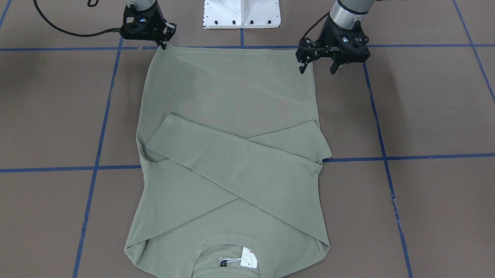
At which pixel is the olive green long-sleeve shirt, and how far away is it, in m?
(232, 154), 0.839 m
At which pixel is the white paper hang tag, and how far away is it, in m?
(248, 259), 0.727 m
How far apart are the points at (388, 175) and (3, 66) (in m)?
1.196
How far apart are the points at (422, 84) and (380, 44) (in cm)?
19.4
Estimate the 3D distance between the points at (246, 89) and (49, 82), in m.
0.599
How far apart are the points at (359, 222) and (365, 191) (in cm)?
8.6
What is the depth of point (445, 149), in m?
0.883
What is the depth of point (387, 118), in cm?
91.9
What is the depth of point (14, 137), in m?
0.841
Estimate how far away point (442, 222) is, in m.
0.789
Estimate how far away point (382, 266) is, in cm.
73.4
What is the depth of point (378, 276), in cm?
72.6
